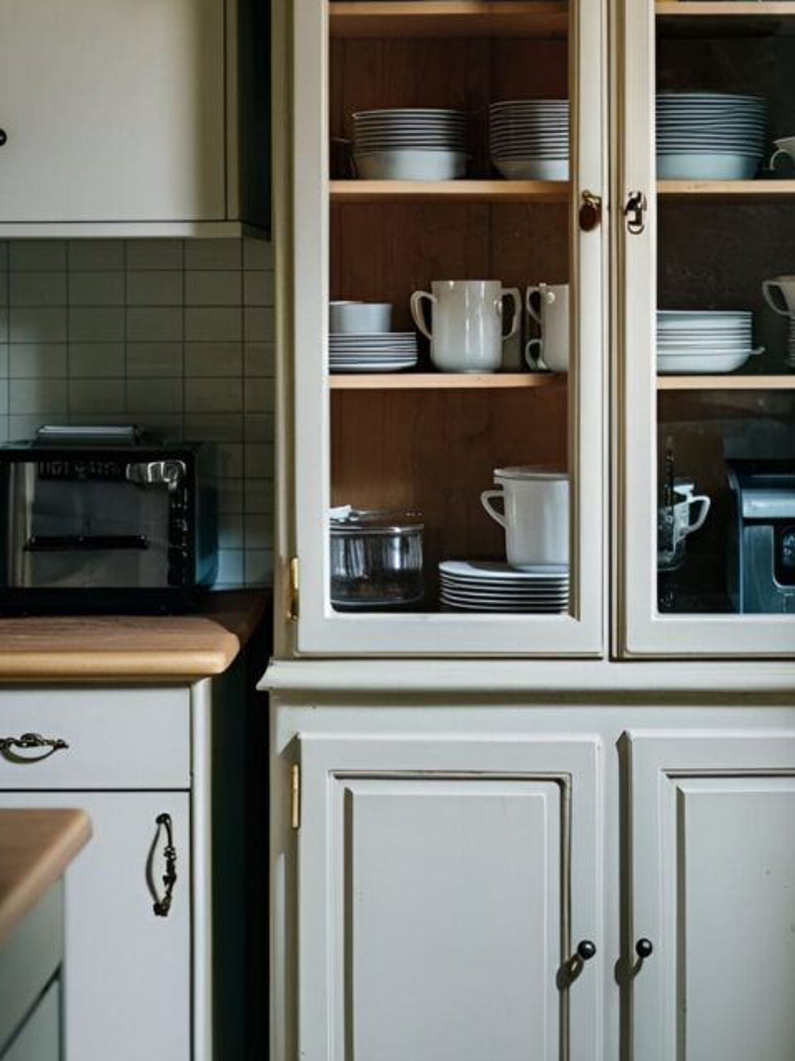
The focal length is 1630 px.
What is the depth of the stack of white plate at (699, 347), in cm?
222.7
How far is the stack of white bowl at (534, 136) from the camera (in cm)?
223.0
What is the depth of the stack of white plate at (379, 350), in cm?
227.3
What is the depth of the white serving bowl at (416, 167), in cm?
225.8
